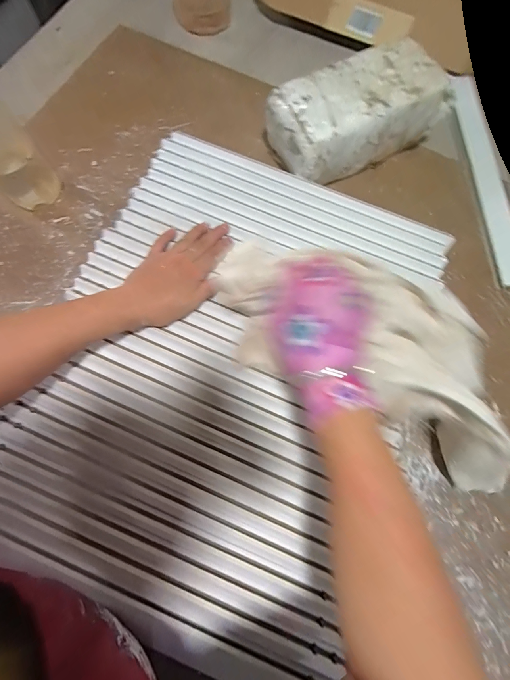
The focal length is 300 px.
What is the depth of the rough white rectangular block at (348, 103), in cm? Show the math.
Edge pixels: (271, 148), (447, 75)
True span ≈ 28.1 cm
Span in pixels = √((447 − 271)² + (148 − 75)²) = 191 px
Depth = focal length × true span / span in pixels = 300 × 28.1 / 191 = 44.1 cm
